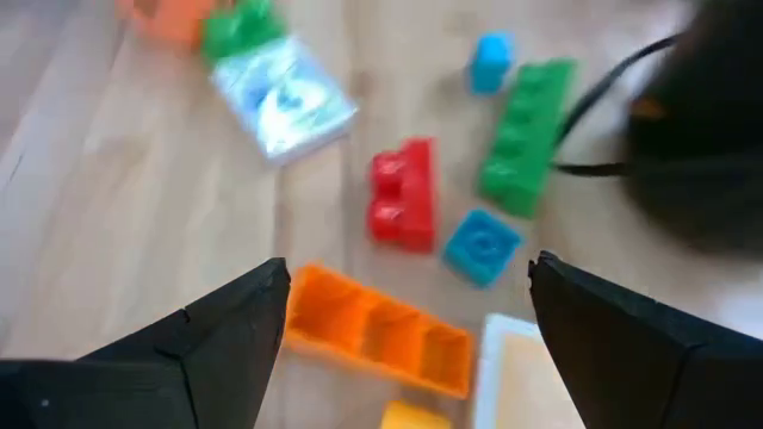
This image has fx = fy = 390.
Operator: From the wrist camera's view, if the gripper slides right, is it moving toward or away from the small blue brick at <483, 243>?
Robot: toward
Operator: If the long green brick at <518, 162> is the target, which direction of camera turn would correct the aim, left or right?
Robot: right
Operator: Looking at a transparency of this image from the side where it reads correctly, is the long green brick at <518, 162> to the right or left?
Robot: right
